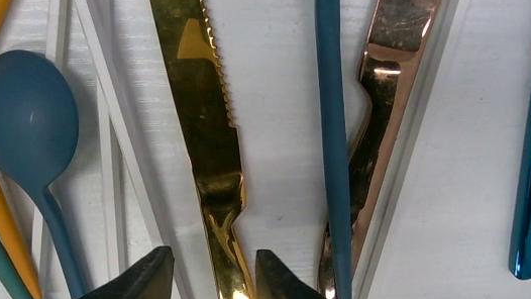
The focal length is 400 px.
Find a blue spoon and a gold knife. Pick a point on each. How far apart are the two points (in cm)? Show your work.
Blue spoon: at (24, 103), depth ≈ 12.7 cm
Gold knife: at (190, 57), depth ≈ 12.9 cm
Offset in the image plane ≈ 5.6 cm
Depth offset = 12.9 − 12.7 = 0.2 cm
Distance = √(offset in the image plane² + depth offset²) = √(5.6² + 0.2²) = 5.6 cm
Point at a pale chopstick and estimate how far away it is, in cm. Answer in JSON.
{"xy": [134, 148], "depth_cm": 14.4}
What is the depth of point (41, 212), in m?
0.149
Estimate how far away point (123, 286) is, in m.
0.101
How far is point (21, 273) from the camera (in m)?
0.161
